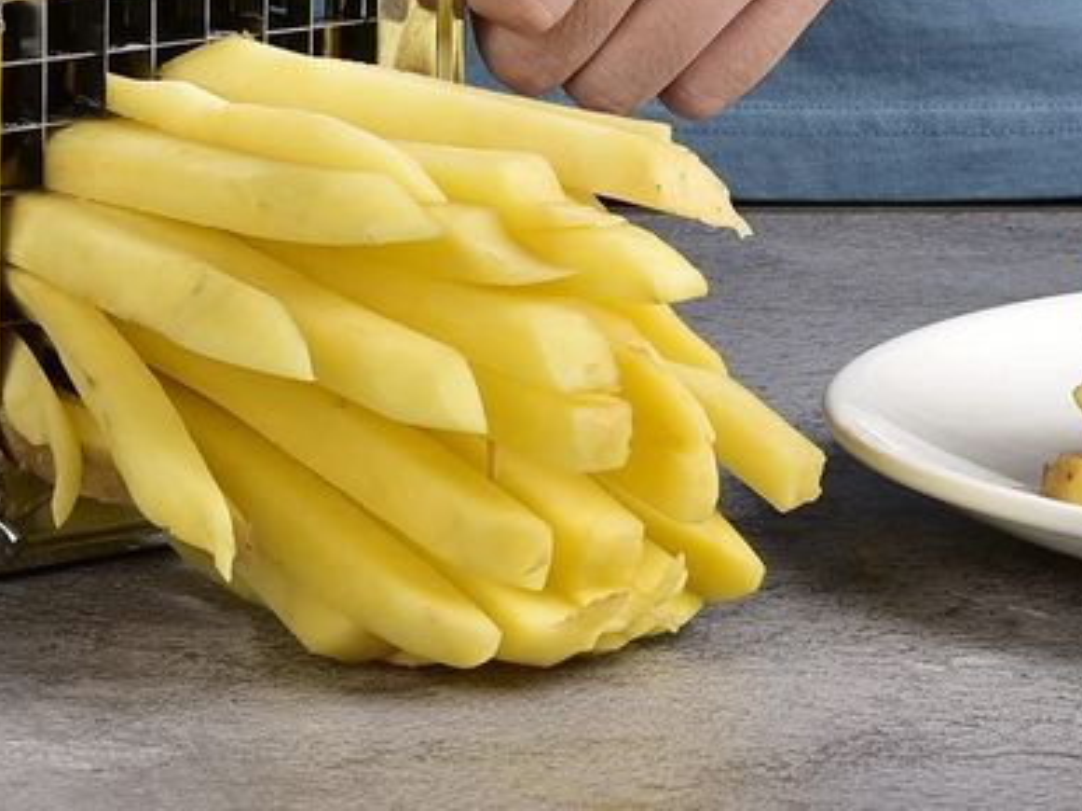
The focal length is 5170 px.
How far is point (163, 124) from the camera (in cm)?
96.1
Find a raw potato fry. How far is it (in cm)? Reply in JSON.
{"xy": [471, 124], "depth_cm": 95.2}
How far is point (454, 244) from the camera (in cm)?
92.0
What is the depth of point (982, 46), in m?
1.342
